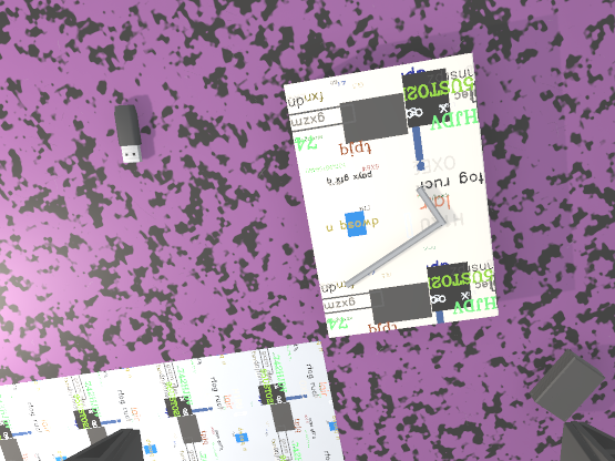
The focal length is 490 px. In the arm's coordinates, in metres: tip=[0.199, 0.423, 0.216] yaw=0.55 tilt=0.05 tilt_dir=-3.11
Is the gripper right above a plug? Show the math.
Plug: pixel (129, 132)
Where the gripper would land: (363, 237)
Error right in the picture ≈ -0.165 m
Error up in the picture ≈ 0.073 m
Picture right, in the arm's axes = (cos(yaw), sin(yaw)) = (cos(0.55), sin(0.55)) = (0.853, 0.523)
Picture up, in the arm's axes = (-sin(yaw), cos(yaw)) = (-0.523, 0.853)
Move = error right * picture right + error up * picture up = -0.165 * (0.853, 0.523) + 0.073 * (-0.523, 0.853) = (-0.179, -0.024) m
New position = tip + move = (0.199, 0.423) + (-0.179, -0.024) = (0.020, 0.399) m
Distance to move = sqrt((-0.179)^2 + (-0.024)^2) = 0.181 m
Lined up (within 0.02 m)? 0.181 >= 0.02, so no
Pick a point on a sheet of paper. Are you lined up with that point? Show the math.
Sheet of paper: pixel (188, 426)
Where the gripper would land: (363, 237)
Error right in the picture ≈ -0.145 m
Error up in the picture ≈ -0.164 m
Picture right, in the arm's axes = (cos(yaw), sin(yaw)) = (cos(0.55), sin(0.55)) = (0.853, 0.523)
Picture up, in the arm's axes = (-sin(yaw), cos(yaw)) = (-0.523, 0.853)
Move = error right * picture right + error up * picture up = -0.145 * (0.853, 0.523) + (-0.164) * (-0.523, 0.853) = (-0.038, -0.216) m
New position = tip + move = (0.199, 0.423) + (-0.038, -0.216) = (0.161, 0.207) m
Distance to move = sqrt((-0.038)^2 + (-0.216)^2) = 0.219 m
Lined up (within 0.02 m)? 0.219 >= 0.02, so no
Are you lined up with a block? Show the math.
Block: pixel (566, 385)
Where the gripper would land: (363, 237)
Error right in the picture ≈ 0.151 m
Error up in the picture ≈ -0.116 m
Picture right, in the arm's axes = (cos(yaw), sin(yaw)) = (cos(0.55), sin(0.55)) = (0.853, 0.523)
Picture up, in the arm's axes = (-sin(yaw), cos(yaw)) = (-0.523, 0.853)
Move = error right * picture right + error up * picture up = 0.151 * (0.853, 0.523) + (-0.116) * (-0.523, 0.853) = (0.189, -0.020) m
New position = tip + move = (0.199, 0.423) + (0.189, -0.020) = (0.388, 0.403) m
Distance to move = sqrt(0.189^2 + (-0.020)^2) = 0.190 m
Lined up (within 0.02 m)? 0.190 >= 0.02, so no
